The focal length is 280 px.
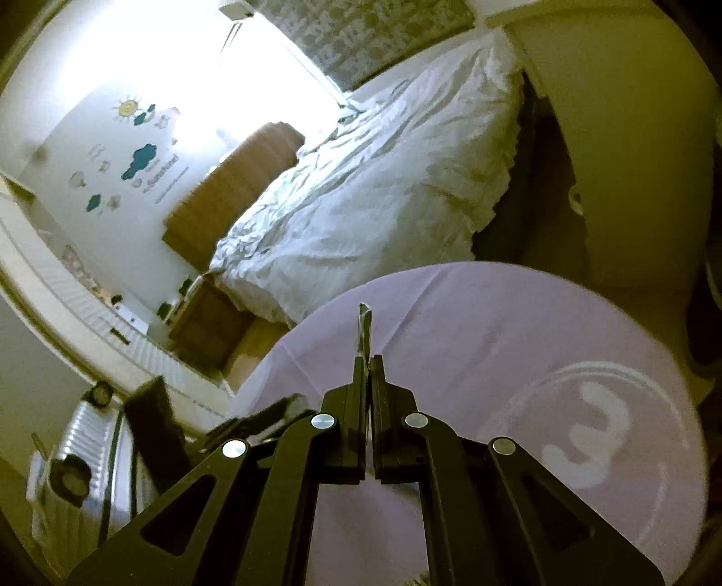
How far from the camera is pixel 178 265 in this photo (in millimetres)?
2042

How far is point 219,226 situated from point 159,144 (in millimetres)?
1081

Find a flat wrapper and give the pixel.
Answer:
[364, 329]

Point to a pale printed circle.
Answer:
(590, 446)

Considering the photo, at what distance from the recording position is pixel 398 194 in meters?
0.611

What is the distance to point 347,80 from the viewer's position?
1.682 meters

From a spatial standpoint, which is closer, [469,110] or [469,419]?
[469,419]

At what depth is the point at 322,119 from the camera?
2225mm

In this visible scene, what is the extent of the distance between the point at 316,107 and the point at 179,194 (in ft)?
4.839

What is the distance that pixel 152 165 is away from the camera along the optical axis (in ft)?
5.734

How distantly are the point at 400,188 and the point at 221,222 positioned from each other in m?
2.016

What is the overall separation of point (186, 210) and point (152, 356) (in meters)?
1.351

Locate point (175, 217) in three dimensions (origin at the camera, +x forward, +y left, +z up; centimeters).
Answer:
(187.6, 155.5, 69.7)

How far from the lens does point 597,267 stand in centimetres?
58.0

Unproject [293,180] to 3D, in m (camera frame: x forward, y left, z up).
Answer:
(1.997, 0.530, 0.946)

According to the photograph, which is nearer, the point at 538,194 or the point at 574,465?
the point at 574,465

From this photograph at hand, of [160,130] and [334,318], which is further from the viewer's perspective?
[160,130]

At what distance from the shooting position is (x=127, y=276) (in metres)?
1.765

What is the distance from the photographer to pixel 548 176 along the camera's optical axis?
3.212ft

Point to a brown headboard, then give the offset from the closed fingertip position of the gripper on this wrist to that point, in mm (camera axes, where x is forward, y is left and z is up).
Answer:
[234,189], offset (2024, 1125, 1025)
